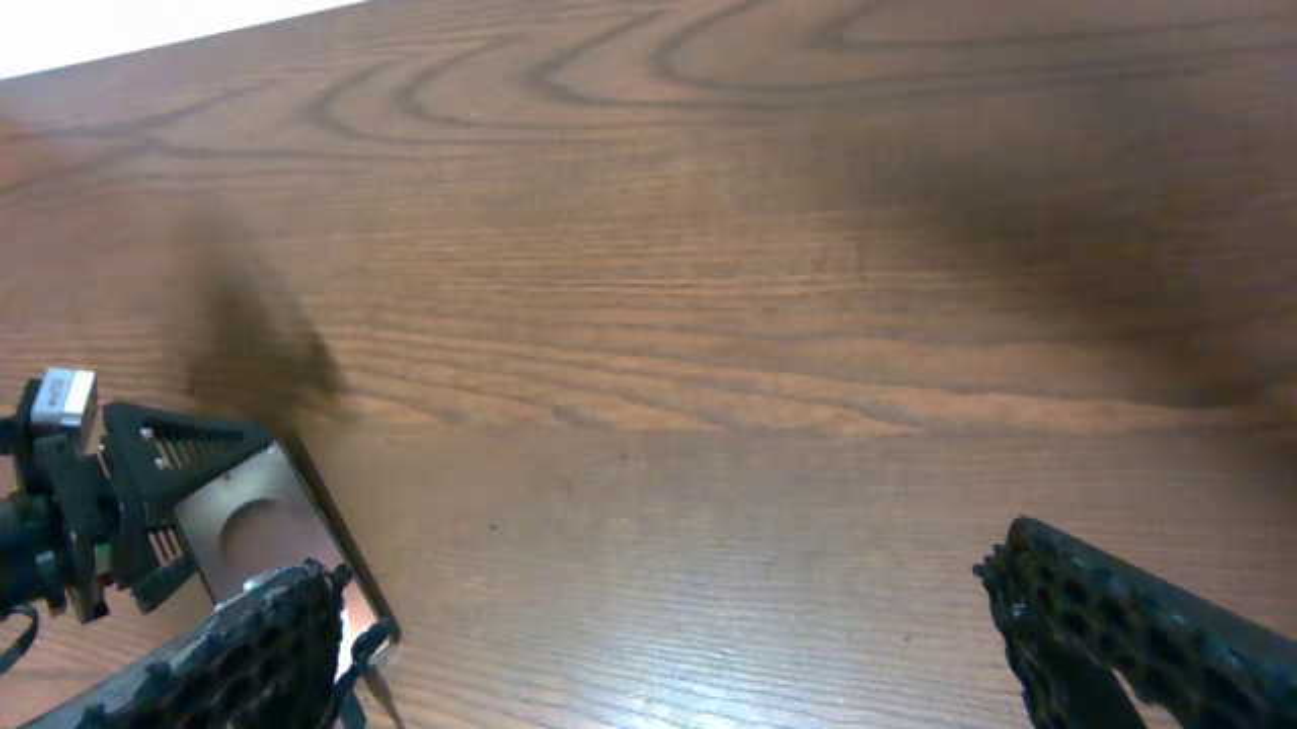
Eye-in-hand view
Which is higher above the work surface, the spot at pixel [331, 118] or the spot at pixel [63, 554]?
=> the spot at pixel [63, 554]
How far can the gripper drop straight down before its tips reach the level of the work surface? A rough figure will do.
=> about 27 centimeters
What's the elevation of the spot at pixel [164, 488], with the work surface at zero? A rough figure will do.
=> about 11 centimeters
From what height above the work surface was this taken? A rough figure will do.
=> about 36 centimeters
